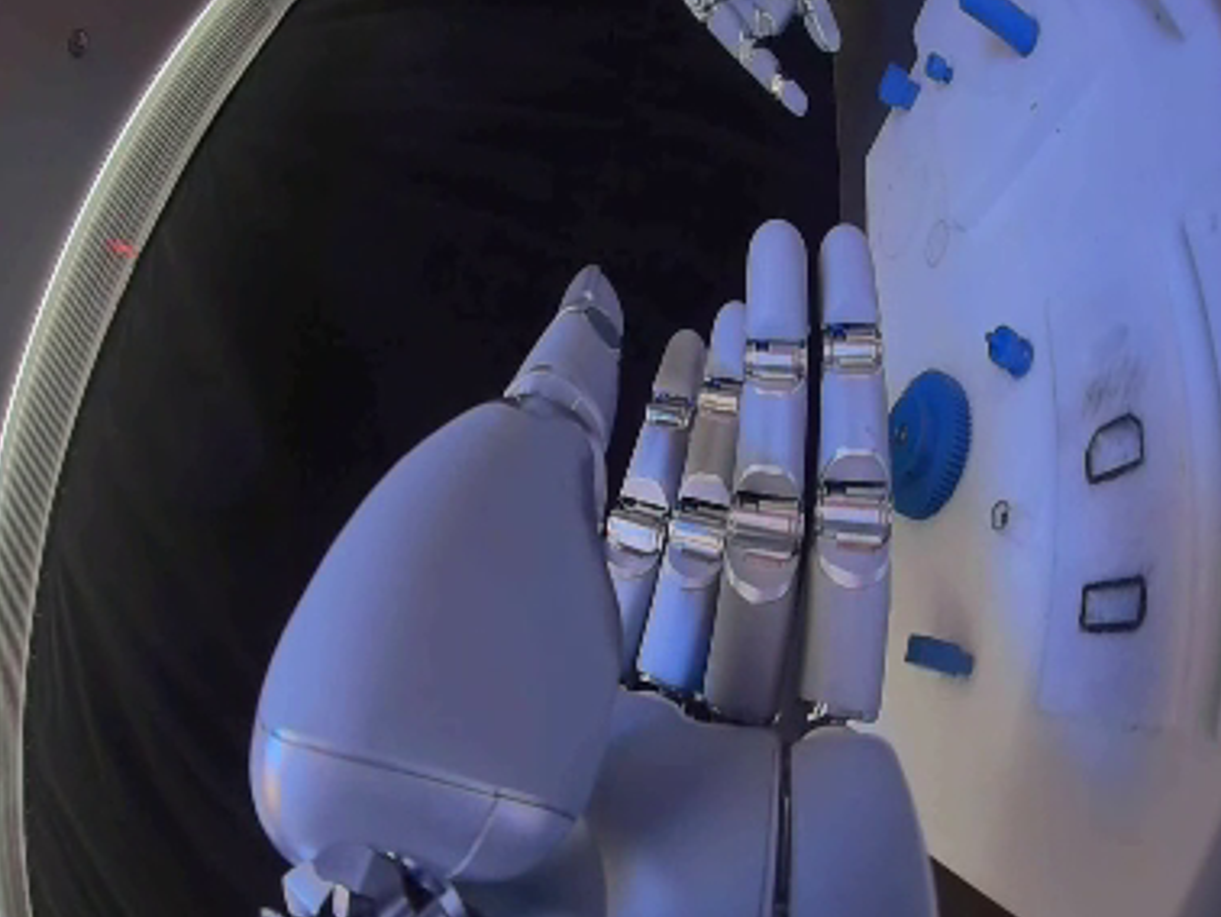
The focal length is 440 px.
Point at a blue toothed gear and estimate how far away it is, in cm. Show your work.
Location: (928, 424)
Edge pixels: (930, 372), (930, 515)
Size in the image = 515 − 372 = 143 px
True size ≈ 5.7 cm
Depth = focal length × true size / size in the image = 440 × 5.7 / 143 = 17.5 cm
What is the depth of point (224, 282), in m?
0.770
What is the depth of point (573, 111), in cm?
73.9
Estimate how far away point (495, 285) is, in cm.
67.8
